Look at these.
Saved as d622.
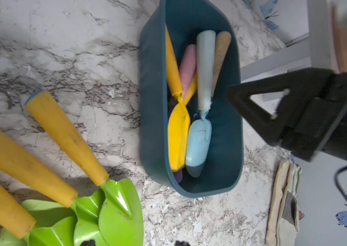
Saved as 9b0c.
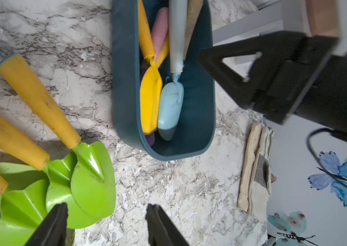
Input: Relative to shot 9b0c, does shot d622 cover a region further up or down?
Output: up
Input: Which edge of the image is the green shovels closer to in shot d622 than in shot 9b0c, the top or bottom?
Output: bottom
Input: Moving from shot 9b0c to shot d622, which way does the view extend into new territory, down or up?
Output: up
